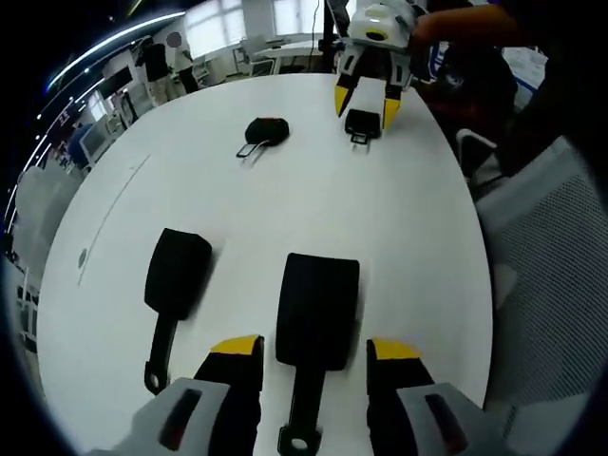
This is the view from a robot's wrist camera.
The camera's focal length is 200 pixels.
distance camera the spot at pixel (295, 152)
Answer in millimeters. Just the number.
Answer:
230
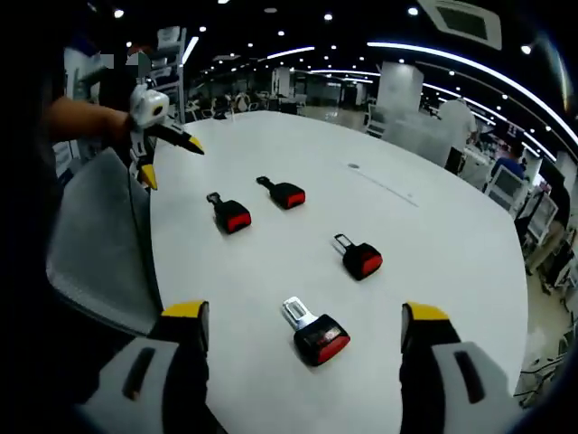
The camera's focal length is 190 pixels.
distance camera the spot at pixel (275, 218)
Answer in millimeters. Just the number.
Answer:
400
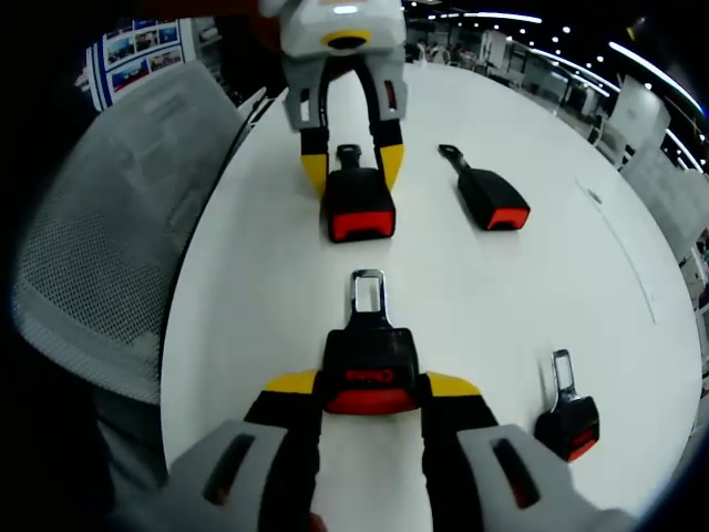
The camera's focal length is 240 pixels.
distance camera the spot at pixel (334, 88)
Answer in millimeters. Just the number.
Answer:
461
